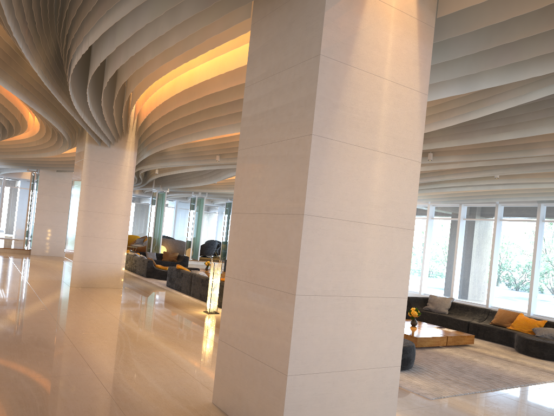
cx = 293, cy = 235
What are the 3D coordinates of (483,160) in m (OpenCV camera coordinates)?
(3.70, -1.47, 9.35)

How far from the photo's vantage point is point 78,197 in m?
11.8

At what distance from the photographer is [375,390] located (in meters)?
4.23

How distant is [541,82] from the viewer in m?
5.21

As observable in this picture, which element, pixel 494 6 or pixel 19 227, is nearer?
pixel 494 6

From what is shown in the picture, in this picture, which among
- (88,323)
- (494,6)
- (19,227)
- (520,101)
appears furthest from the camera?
(19,227)

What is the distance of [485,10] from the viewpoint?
432 centimetres

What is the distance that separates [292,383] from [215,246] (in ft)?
81.2

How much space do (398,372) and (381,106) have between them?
2.38 m

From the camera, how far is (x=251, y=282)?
4288mm

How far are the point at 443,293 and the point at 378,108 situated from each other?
551 inches

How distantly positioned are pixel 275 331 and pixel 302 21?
2561 mm

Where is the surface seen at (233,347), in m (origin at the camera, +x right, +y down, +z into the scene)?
(-0.56, 1.04, 4.46)

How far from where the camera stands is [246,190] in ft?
14.9

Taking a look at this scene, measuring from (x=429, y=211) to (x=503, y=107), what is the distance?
1197cm

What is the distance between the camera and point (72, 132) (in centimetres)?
1191

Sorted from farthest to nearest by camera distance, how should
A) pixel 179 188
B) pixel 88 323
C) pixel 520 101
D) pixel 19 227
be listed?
pixel 19 227, pixel 179 188, pixel 88 323, pixel 520 101

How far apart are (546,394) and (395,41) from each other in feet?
16.3

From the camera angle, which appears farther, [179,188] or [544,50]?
[179,188]

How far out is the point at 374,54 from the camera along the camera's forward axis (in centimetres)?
403

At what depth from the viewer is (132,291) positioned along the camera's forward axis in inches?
475

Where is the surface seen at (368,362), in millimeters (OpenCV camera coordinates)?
(652, 1097, 4168)
